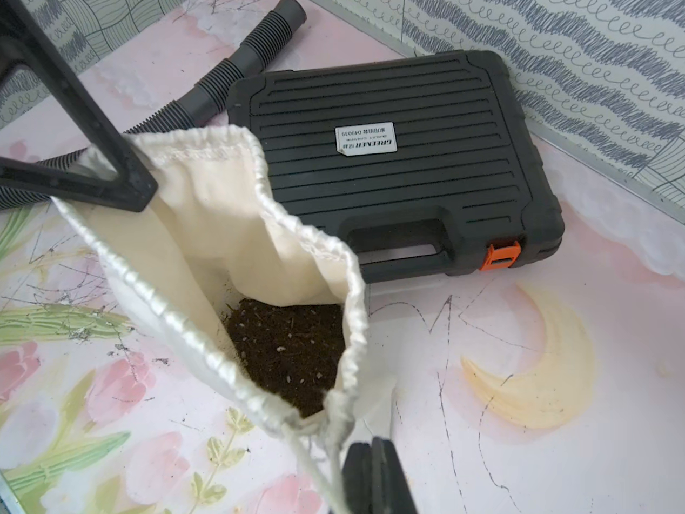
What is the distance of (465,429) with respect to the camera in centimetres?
37.4

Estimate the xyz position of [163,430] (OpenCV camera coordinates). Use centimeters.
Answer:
(-18.7, 17.1, 39.9)

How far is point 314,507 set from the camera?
1.185 feet

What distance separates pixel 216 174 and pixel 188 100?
1.370ft

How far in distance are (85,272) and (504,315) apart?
51.7cm

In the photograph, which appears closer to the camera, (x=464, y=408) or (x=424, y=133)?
(x=464, y=408)

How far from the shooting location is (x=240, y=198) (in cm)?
17.4

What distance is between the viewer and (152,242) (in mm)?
174

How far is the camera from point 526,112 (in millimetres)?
533

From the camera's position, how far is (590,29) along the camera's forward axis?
400 mm

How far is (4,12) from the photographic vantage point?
0.123 meters

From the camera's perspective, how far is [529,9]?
43.4 centimetres

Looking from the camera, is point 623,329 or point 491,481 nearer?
point 491,481

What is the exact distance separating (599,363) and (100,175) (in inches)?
18.60

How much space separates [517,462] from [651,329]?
21.6 centimetres

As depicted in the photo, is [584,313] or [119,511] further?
[584,313]

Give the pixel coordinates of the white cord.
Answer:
[311,469]

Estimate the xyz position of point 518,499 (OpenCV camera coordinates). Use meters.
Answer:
(0.175, 0.223, 0.347)
